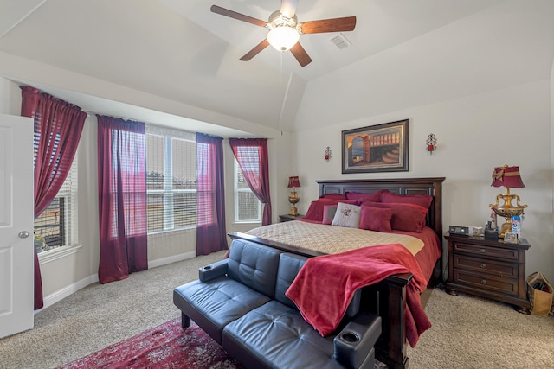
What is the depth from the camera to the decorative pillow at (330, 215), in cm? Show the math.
Edges: (330, 204), (328, 224)
Physical span across the view: about 31.7 cm
Span in the image = sqrt((330 - 328)^2 + (224 - 204)^2) = 20 px
Focal length: about 230 px
Distance = focal length * physical span / span in the image = 230 * 31.7 / 20 = 364.6 cm
